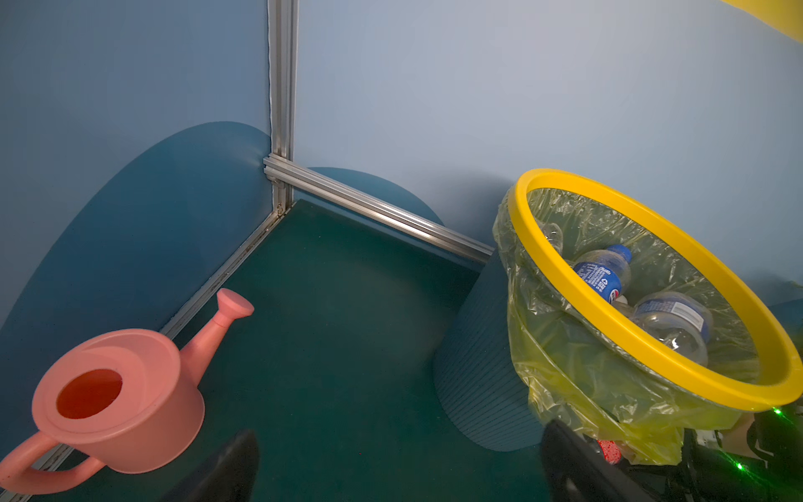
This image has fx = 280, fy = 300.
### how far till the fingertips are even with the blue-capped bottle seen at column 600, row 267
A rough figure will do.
23 centimeters

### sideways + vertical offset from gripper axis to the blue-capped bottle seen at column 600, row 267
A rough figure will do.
right by 24 centimeters, down by 5 centimeters

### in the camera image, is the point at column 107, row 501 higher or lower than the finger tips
lower

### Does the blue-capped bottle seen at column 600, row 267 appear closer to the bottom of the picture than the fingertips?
no

